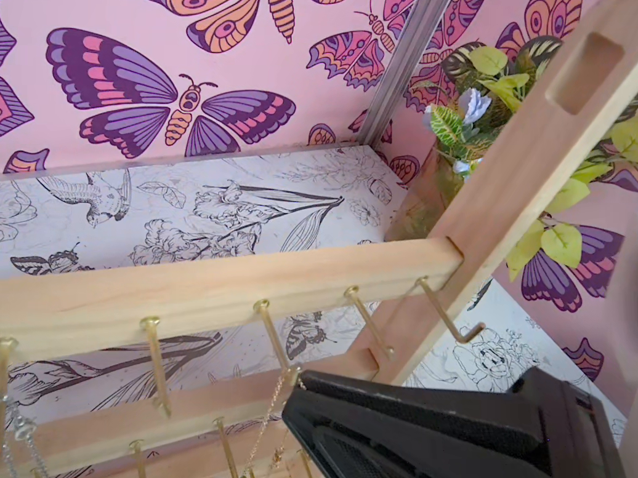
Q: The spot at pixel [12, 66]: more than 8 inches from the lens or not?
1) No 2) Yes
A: 2)
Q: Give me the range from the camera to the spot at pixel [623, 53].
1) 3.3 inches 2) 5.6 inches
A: 2)
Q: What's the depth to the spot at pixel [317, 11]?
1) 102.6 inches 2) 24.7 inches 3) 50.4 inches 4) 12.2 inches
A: 2)
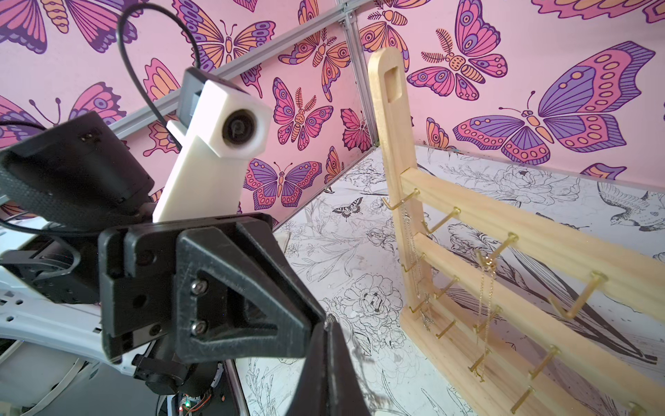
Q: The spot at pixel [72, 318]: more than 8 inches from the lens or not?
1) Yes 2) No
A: 1)
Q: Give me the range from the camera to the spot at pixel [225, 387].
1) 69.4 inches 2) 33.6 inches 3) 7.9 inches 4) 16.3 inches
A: 4)
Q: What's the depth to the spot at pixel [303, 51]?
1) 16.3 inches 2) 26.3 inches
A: 2)
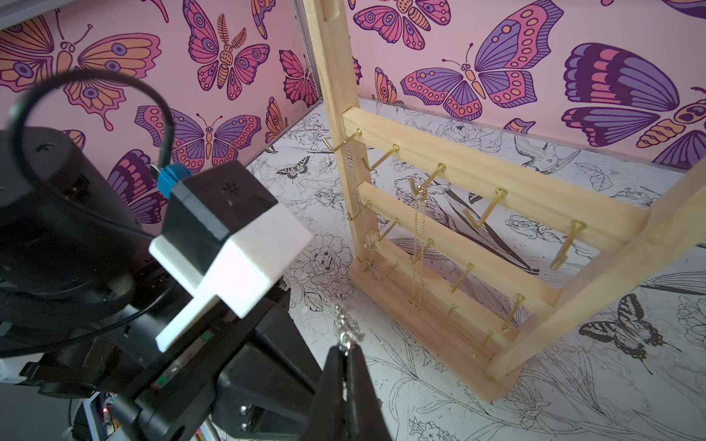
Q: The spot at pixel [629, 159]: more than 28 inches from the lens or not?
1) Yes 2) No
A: 2)
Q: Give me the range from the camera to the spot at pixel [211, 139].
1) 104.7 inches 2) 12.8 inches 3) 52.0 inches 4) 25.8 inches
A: 4)
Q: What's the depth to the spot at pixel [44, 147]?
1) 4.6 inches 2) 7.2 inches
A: 1)
